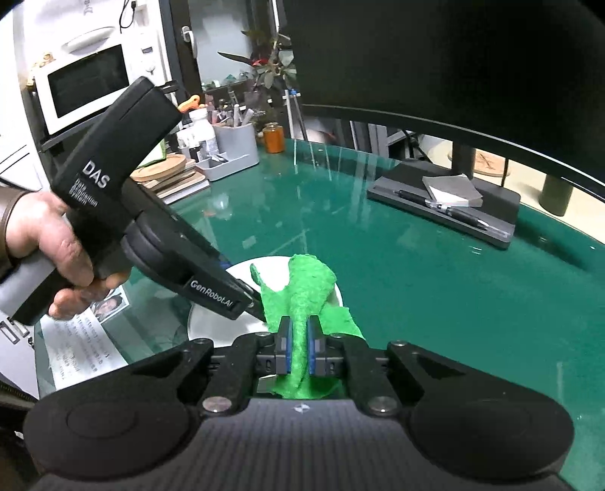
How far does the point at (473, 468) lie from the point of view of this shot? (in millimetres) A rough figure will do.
31 millimeters.
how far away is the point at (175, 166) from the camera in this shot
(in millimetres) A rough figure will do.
444 millimeters.
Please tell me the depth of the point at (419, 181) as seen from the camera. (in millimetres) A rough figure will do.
394 millimeters.
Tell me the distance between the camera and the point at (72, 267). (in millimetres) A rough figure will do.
121 millimeters.
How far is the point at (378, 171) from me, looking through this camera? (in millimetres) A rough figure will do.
474 millimeters.
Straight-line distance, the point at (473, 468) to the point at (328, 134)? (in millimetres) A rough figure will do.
1644 millimeters.
